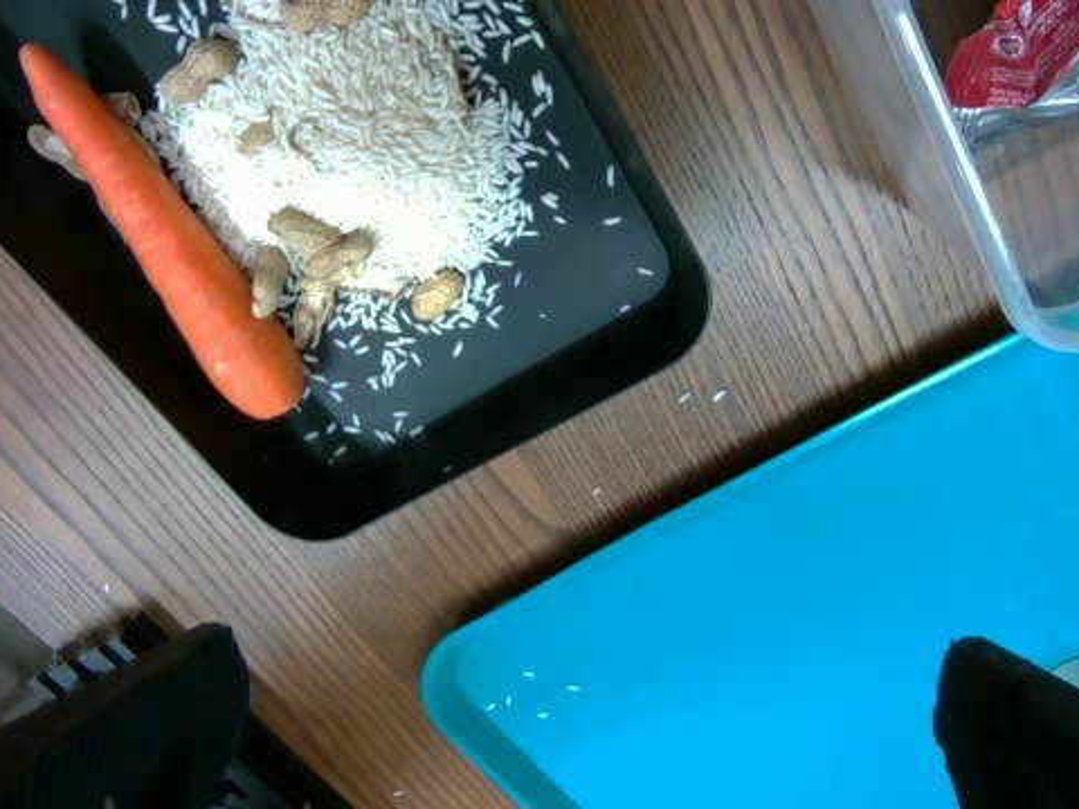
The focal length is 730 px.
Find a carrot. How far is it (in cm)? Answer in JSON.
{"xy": [239, 344], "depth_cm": 25.5}
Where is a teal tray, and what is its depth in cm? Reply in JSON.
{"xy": [1053, 506], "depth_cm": 31.1}
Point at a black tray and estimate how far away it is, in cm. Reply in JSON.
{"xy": [599, 322], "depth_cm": 27.8}
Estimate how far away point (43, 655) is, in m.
0.384
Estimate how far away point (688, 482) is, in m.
0.312
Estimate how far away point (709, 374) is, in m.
0.289
